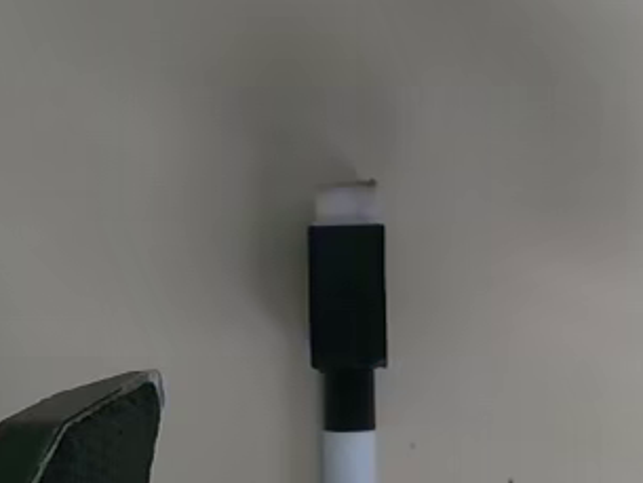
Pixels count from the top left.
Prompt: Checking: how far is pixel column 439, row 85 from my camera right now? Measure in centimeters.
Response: It's roughly 14.4 cm from the lens.

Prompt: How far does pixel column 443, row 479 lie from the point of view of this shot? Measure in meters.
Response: I'd say 0.137 m.

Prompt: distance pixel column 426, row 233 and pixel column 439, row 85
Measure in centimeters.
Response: About 2.5 cm, straight-line.

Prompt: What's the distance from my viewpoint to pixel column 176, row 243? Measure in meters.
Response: The camera is 0.142 m from pixel column 176, row 243.

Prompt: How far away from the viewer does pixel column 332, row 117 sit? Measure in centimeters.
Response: That's 14.4 cm.

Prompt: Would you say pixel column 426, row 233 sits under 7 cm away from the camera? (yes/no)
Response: no

